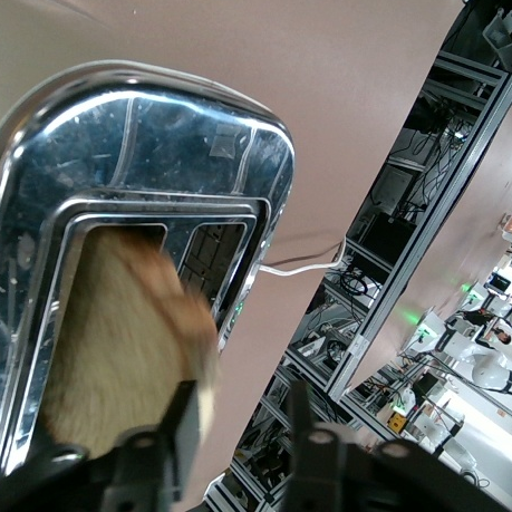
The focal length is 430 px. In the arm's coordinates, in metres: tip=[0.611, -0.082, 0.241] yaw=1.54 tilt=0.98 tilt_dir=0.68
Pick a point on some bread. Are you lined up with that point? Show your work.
Bread: at (126, 346)
Spot straight below the gripper: (217, 376)
Gap right in the image: about -0.021 m
Gap up in the image: about 0.013 m
Image right, in the arm's axes = (cos(yaw), sin(yaw)) = (cos(1.54), sin(1.54)) = (0.031, 1.000)
Image up, in the arm's axes = (-sin(yaw), cos(yaw)) = (-1.000, 0.031)
Move = gap right * image right + gap up * image up = -0.021 * (0.031, 1.000) + 0.013 * (-1.000, 0.031) = (-0.014, -0.021) m
Target = tip + move = (0.611, -0.082) + (-0.014, -0.021) = (0.597, -0.103) m
Distance to move = sqrt((-0.014)^2 + (-0.021)^2) = 0.025 m
Lined up (within 0.02 m)? 0.025 >= 0.02, so no
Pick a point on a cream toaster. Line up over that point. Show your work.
Cream toaster: at (80, 144)
Spot straight below the gripper: (217, 376)
Gap right in the image: about -0.005 m
Gap up in the image: about 0.088 m
Image right, in the arm's axes = (cos(yaw), sin(yaw)) = (cos(1.54), sin(1.54)) = (0.031, 1.000)
Image up, in the arm's axes = (-sin(yaw), cos(yaw)) = (-1.000, 0.031)
Move = gap right * image right + gap up * image up = -0.005 * (0.031, 1.000) + 0.088 * (-1.000, 0.031) = (-0.088, -0.002) m
Target = tip + move = (0.611, -0.082) + (-0.088, -0.002) = (0.523, -0.084) m
Distance to move = sqrt((-0.088)^2 + (-0.002)^2) = 0.088 m
Lined up before the move (within 0.02 m)? 0.088 >= 0.02, so no
